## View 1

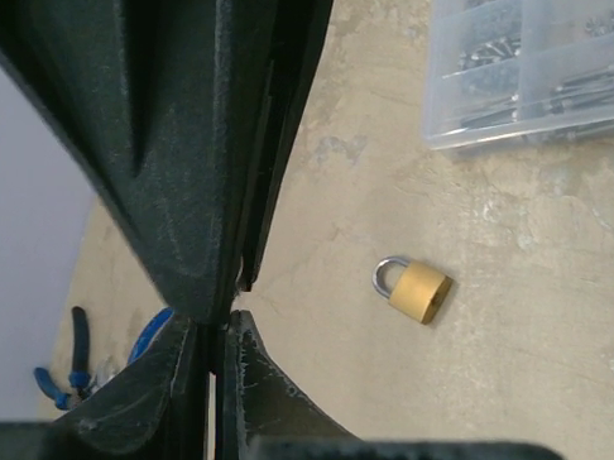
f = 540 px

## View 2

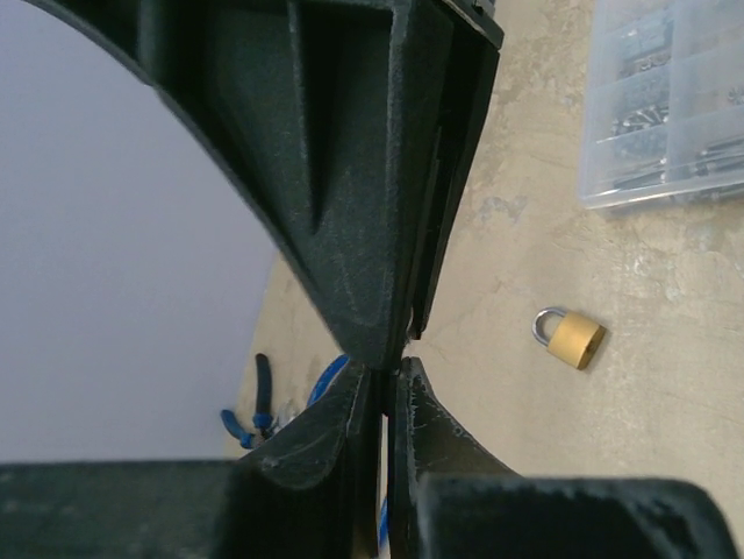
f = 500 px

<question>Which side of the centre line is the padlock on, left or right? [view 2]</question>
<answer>right</answer>
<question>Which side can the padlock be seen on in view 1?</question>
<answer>right</answer>
